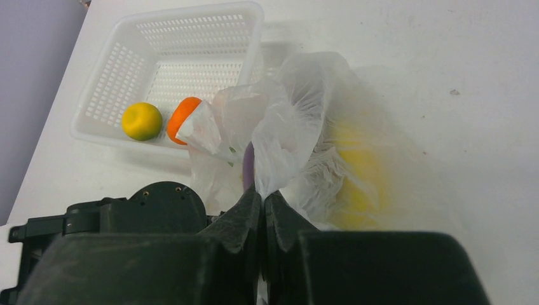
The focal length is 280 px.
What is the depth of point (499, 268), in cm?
30.4
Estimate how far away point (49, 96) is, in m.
0.776
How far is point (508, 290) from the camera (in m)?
0.295
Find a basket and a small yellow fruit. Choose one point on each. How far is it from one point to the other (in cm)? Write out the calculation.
Basket: pixel (180, 53), depth ≈ 60.2 cm
Small yellow fruit: pixel (141, 119), depth ≈ 50.7 cm
Gap in the image plane ≈ 16.1 cm
Depth gap = 60.2 - 50.7 = 9.5 cm
Straight-line distance = √(gap in the image plane² + depth gap²) = √(16.1² + 9.5²) = 18.7 cm
